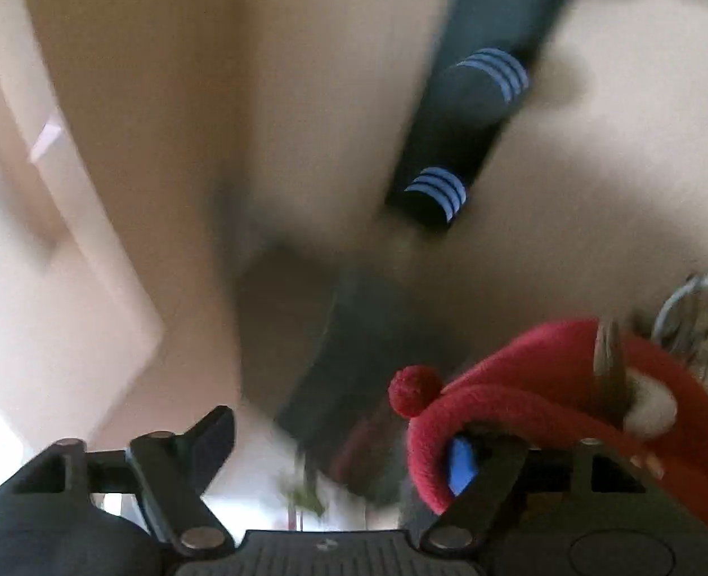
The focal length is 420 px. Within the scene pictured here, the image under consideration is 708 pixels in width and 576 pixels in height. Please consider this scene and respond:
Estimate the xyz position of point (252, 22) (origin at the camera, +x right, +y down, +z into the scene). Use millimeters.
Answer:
(-93, -258, 340)

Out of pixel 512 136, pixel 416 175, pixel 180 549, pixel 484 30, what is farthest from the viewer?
pixel 416 175

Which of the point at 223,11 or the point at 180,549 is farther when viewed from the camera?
the point at 223,11

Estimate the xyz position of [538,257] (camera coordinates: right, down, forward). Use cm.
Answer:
(18.6, -3.3, 39.4)

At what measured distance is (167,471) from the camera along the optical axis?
0.075m

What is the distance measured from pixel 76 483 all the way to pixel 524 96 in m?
0.348

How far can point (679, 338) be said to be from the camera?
0.297m

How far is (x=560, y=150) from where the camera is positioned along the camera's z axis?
0.999 ft

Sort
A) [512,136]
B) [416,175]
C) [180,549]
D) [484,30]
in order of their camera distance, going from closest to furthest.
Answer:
[180,549], [484,30], [512,136], [416,175]

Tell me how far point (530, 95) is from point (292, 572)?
33.6 centimetres

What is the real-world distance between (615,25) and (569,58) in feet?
0.154

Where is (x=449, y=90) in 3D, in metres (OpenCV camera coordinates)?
(0.078, -0.160, 0.307)

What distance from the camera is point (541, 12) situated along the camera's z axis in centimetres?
22.7

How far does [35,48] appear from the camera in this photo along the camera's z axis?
205 mm

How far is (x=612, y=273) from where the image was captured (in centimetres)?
35.4

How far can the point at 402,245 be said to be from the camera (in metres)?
0.472

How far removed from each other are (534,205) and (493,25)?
0.555ft

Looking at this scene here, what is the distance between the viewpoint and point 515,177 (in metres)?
0.349

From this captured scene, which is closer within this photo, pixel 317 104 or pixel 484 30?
pixel 484 30

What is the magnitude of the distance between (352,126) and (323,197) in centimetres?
10.9

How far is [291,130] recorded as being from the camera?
16.91 inches

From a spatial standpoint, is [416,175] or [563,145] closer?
[563,145]

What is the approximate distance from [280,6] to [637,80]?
29.9 cm
